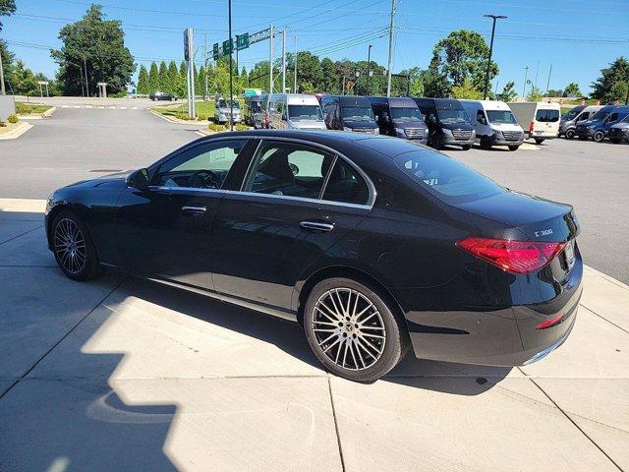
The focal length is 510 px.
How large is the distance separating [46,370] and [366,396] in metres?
2.15

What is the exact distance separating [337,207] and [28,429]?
2.22 meters

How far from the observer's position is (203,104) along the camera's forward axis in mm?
78250

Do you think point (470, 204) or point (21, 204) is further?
point (21, 204)

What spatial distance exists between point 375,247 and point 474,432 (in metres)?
1.22

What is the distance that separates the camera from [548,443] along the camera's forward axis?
285 centimetres

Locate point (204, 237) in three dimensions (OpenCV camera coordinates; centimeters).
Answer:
(-85, 1, 394)

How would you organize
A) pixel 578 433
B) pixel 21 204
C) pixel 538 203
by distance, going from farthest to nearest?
pixel 21 204 > pixel 538 203 > pixel 578 433

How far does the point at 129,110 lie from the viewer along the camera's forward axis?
54500 millimetres

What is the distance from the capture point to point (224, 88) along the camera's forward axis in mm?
78750

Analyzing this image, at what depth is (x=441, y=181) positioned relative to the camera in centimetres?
350

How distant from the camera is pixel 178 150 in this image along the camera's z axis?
436 centimetres

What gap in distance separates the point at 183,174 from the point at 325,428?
2708 millimetres

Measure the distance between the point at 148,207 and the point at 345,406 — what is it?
2384 mm

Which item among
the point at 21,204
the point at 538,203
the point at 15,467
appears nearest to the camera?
the point at 15,467

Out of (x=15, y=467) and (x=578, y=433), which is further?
(x=578, y=433)

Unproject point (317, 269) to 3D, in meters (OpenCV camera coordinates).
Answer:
(0.02, 0.23, 3.39)

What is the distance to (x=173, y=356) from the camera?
3.70m

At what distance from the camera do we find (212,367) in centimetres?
356

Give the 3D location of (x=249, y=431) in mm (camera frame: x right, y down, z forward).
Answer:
(-370, 1105, 2869)

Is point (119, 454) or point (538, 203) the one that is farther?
point (538, 203)

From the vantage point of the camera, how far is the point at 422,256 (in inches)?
119

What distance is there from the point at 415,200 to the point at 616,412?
185 cm
